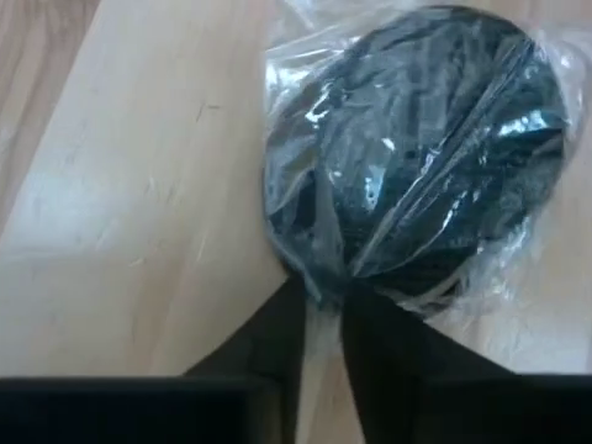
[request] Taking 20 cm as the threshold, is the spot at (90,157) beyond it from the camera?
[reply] No
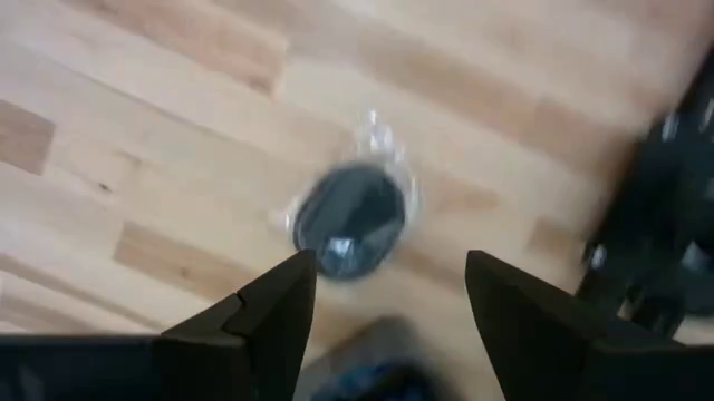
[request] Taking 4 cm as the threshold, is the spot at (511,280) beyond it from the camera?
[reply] Yes
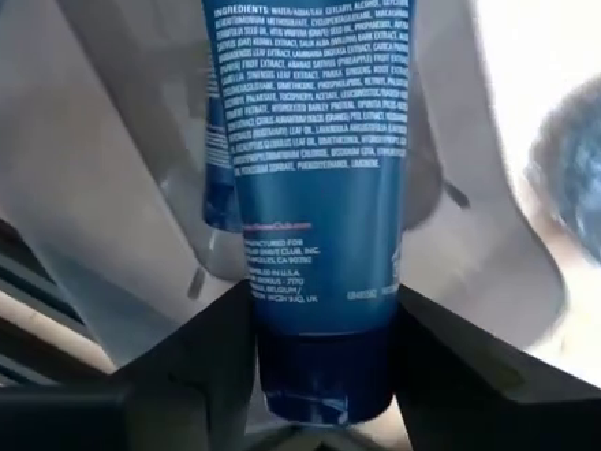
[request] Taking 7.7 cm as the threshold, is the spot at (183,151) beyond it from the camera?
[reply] Yes
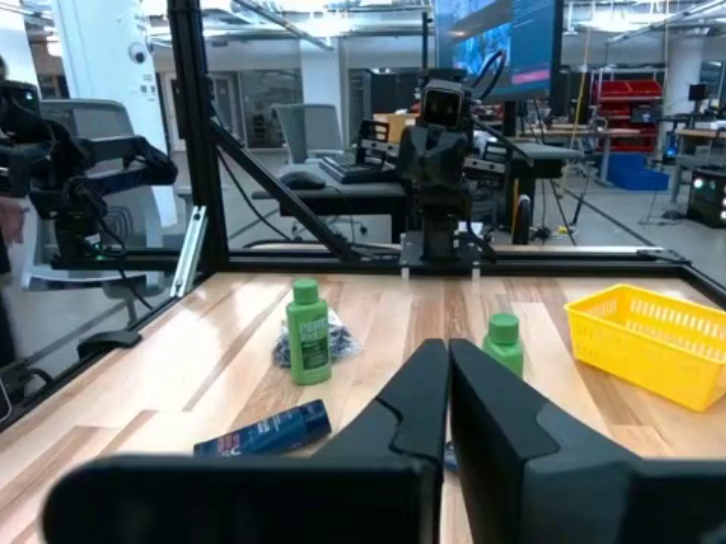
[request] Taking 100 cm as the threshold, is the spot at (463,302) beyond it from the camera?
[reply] No
